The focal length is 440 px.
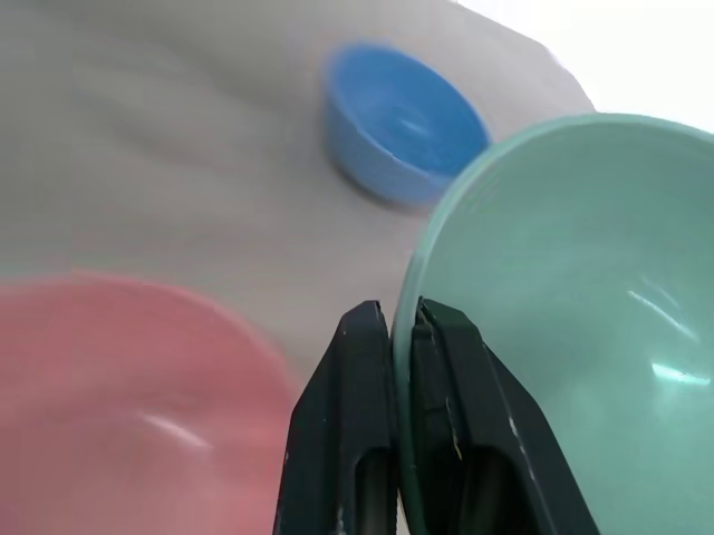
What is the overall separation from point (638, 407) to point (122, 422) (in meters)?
0.19

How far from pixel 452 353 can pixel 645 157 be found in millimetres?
81

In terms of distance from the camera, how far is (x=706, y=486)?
124 millimetres

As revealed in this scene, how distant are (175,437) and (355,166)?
19.0cm

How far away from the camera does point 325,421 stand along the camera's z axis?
0.06m

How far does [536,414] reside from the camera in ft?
0.21

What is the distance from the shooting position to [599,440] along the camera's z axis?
12.7 centimetres

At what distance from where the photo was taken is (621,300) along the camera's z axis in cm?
13.1

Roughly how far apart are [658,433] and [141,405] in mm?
189

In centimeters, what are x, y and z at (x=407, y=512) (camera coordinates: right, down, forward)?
(0.9, 3.8, 6.6)

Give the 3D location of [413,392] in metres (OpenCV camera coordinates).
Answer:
(0.010, 0.020, 0.071)

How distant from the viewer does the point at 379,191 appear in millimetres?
293

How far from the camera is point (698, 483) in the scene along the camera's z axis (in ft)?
0.41

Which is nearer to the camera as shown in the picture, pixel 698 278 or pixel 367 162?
pixel 698 278

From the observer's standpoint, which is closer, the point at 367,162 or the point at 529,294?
the point at 529,294

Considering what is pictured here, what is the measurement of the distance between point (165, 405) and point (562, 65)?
0.91 m

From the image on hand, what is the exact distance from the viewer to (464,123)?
13.69 inches

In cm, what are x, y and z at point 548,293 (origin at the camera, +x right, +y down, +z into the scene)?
(5.7, 0.8, 12.6)

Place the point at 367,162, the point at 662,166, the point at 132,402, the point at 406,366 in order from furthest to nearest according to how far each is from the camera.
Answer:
the point at 367,162, the point at 132,402, the point at 662,166, the point at 406,366

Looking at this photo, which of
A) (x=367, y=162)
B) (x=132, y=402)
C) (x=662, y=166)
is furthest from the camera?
(x=367, y=162)

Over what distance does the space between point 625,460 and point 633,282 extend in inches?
2.07

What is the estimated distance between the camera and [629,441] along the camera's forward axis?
127 millimetres
